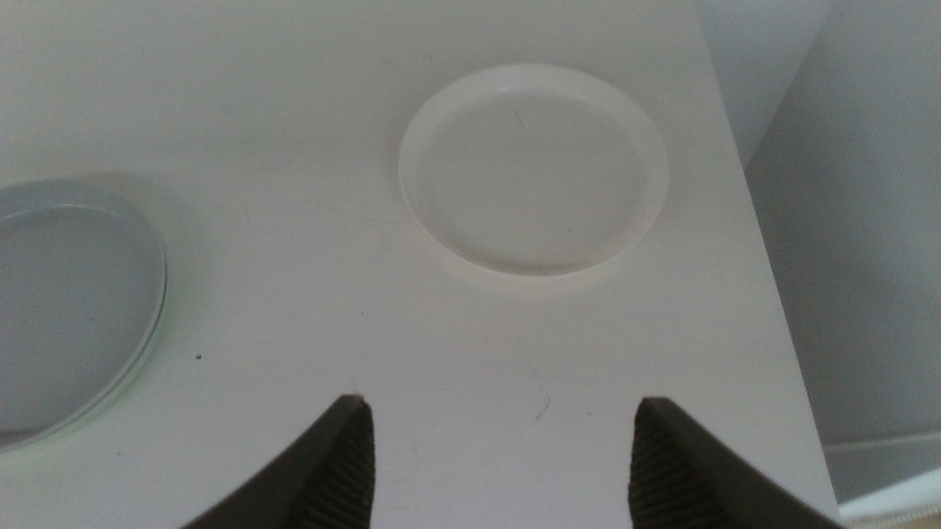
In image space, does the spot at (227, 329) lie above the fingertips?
yes
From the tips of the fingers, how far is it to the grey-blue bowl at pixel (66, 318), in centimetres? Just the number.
40.5
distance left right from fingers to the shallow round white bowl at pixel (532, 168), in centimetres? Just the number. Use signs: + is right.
3.6
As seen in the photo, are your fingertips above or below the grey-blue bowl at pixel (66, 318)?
below
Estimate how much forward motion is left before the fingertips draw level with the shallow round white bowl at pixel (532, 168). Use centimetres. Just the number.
37.1
